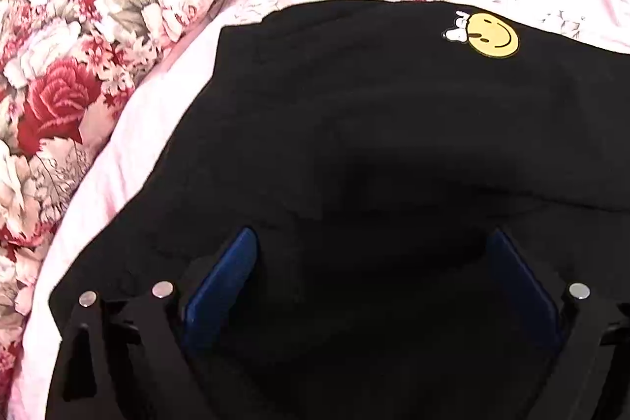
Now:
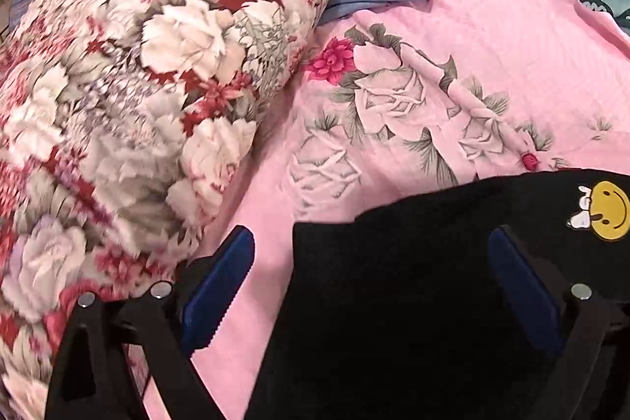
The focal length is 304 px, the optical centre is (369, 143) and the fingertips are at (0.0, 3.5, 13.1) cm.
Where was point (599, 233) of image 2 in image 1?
[476, 47]
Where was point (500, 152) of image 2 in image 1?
[398, 0]
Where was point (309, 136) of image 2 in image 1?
out of view
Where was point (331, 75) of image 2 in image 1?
out of view
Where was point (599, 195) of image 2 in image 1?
[478, 20]
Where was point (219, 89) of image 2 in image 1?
out of view
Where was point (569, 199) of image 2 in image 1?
[445, 18]
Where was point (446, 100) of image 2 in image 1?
out of view
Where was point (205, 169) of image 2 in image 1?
[173, 3]
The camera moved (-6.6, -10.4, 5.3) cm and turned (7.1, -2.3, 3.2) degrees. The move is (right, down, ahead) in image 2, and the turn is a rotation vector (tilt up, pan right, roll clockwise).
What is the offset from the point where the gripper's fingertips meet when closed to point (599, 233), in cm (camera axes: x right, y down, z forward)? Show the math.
Same point in image 1: (476, 47)
Lens distortion: too large to triangulate
Depth by eye ≈ 14.1 cm
Right of the camera ≈ 14.2 cm
Down from the camera ≈ 5.5 cm
From the fingertips = (right, down, depth) - fingertips = (14.2, 5.5, 14.1) - (0.0, 3.5, 13.1) = (14.2, 2.0, 1.0) cm
Would the fingertips close on that exact spot? no
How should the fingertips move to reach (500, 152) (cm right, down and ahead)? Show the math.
Same point in image 1: (398, 0)
Lens distortion: too large to triangulate
Depth by eye ≈ 20.7 cm
Right of the camera ≈ 9.6 cm
Down from the camera ≈ 0.7 cm
From the fingertips = (right, down, depth) - fingertips = (9.6, 0.7, 20.7) - (0.0, 3.5, 13.1) = (9.6, -2.8, 7.6) cm
Would the fingertips close on that exact spot? no
